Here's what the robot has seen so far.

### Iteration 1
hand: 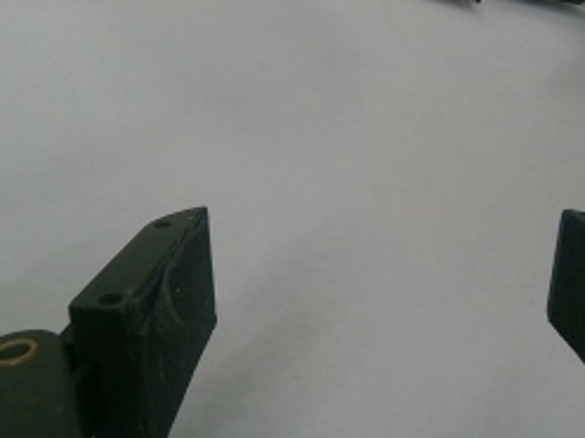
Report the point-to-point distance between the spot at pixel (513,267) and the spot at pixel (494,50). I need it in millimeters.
156 mm

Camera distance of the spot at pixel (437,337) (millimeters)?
171 mm

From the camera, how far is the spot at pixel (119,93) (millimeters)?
193 mm


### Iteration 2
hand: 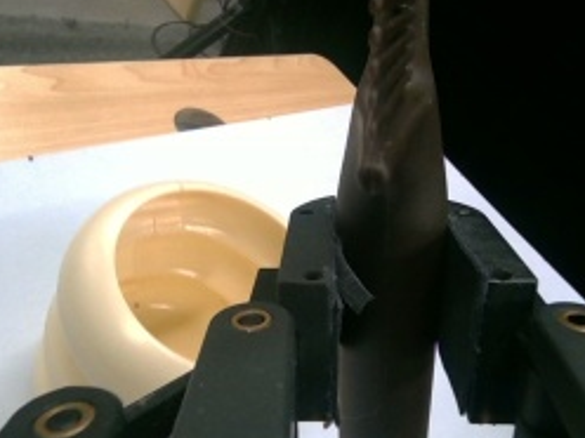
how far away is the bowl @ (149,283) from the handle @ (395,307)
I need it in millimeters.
165 mm


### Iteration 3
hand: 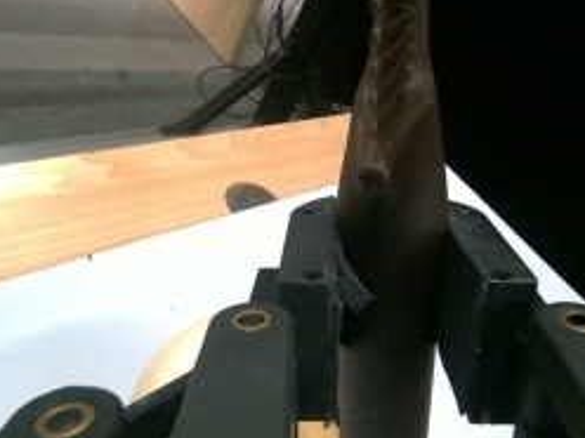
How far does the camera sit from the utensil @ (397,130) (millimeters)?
85 mm

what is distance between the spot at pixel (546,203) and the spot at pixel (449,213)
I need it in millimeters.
1200 mm


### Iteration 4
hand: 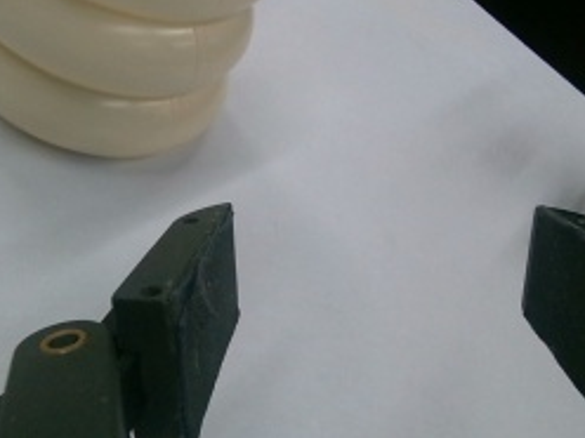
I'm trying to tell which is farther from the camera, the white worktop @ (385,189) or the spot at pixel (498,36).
The spot at pixel (498,36)

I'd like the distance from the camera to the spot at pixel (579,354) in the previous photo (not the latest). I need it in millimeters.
62 mm

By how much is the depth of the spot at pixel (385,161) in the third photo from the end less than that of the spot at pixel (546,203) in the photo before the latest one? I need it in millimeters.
1071 mm

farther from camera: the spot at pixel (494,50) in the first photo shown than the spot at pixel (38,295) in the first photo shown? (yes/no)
Yes

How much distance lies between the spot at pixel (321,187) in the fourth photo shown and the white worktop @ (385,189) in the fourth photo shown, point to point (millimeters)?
40 mm

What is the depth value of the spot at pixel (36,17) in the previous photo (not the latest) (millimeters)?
1588 mm

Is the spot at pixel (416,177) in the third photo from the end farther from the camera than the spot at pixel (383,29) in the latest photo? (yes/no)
No

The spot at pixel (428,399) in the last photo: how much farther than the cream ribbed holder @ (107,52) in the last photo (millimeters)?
39 mm

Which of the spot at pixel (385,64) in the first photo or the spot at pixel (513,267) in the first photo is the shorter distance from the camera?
The spot at pixel (513,267) in the first photo

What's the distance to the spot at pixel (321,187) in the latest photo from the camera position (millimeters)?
254 mm

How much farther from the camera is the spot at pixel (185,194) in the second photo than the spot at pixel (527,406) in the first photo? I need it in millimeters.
45 mm

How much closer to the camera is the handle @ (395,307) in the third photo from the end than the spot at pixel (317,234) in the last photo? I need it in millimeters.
143 mm

